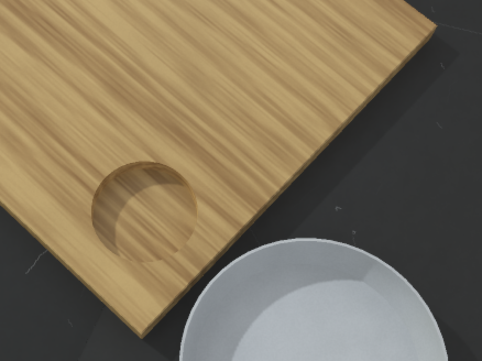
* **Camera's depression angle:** 69°
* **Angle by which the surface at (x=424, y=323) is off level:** 75°
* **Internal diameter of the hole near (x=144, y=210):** 4.2 centimetres
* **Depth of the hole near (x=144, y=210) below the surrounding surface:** 0.9 centimetres
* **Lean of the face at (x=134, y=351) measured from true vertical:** 90°
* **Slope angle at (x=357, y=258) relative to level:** 76°
